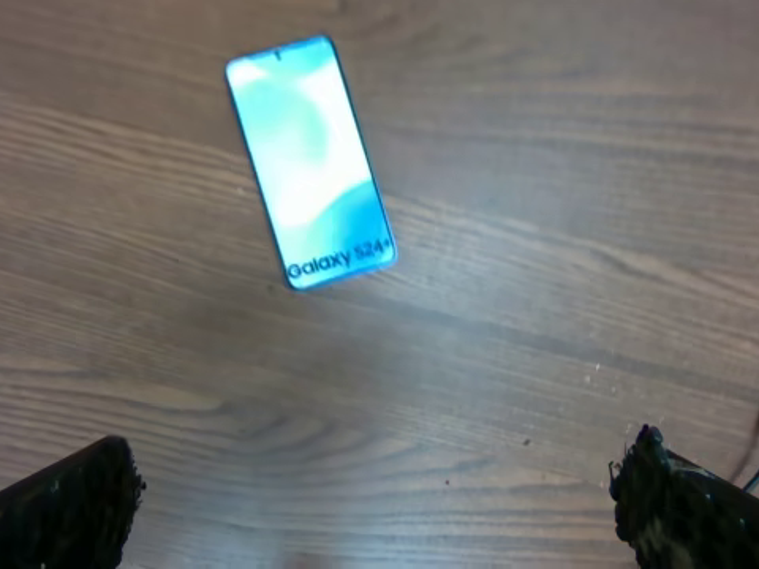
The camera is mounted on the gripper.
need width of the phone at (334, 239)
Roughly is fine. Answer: 71 millimeters
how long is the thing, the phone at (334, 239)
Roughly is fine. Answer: 156 millimeters
